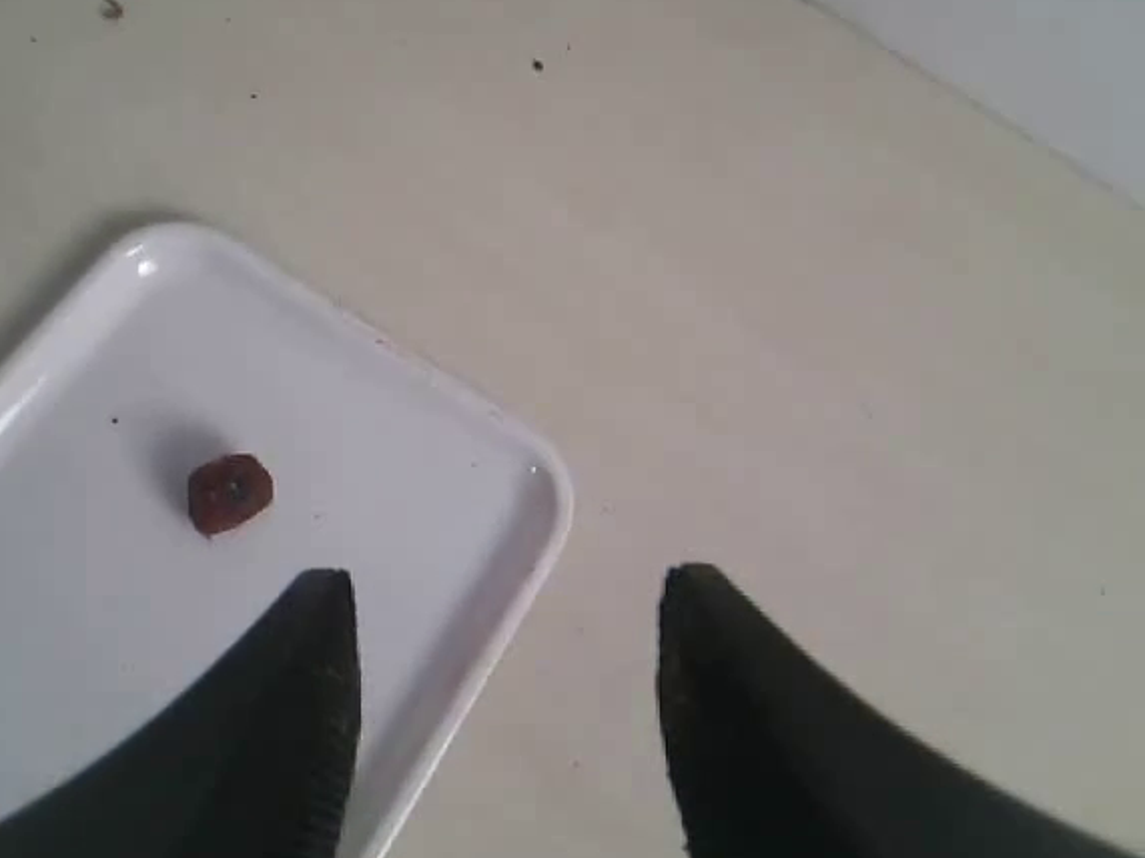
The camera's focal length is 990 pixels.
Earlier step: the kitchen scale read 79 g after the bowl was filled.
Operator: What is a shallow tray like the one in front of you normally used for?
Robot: Holding or carrying items
Operator: Looking at the date at (x=229, y=492), how wide is it in cm? No need to be exact.
Robot: Approximately 3 centimetres.
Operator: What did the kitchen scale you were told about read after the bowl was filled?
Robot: 79 g
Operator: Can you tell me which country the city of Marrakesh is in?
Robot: Morocco
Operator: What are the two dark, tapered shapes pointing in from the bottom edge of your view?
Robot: They appear to be the two fingers of your gripper.
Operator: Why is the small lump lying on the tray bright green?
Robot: The small lump is not bright green; it is dark reddish-brown.
Operator: how far away is the date at (x=229, y=492) from the camera in this shot
Answer in cm. No need to be exact.
Robot: Estimated at 32 centimetres.
